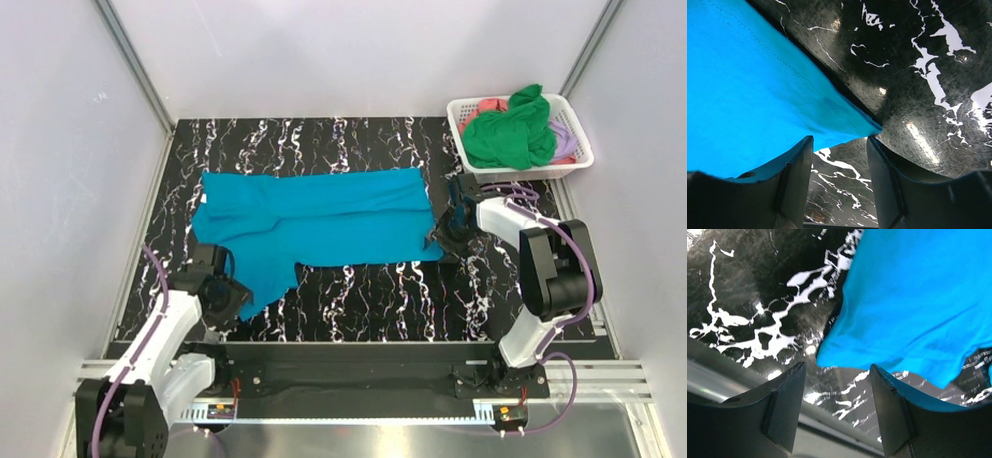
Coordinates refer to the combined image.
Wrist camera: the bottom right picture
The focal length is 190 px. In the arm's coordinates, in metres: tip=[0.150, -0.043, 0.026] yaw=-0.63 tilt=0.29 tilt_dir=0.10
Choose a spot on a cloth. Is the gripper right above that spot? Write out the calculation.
Cloth: pixel (916, 301)
Spot straight below the gripper: (834, 358)
Error right in the image ≈ 0.066 m
Error up in the image ≈ 0.046 m
Image right, in the arm's axes = (cos(yaw), sin(yaw)) = (cos(-0.63), sin(-0.63)) = (0.808, -0.589)
Image up, in the arm's axes = (-sin(yaw), cos(yaw)) = (0.589, 0.808)
Move = error right × image right + error up × image up = 0.066 × (0.808, -0.589) + 0.046 × (0.589, 0.808) = (0.080, -0.002) m
Goal = tip + move = (0.150, -0.043) + (0.080, -0.002) = (0.230, -0.045) m
Distance to move = √(0.080² + (-0.002)²) = 0.080 m
Lined up (within 0.02 m)? 0.080 ≥ 0.02, so no
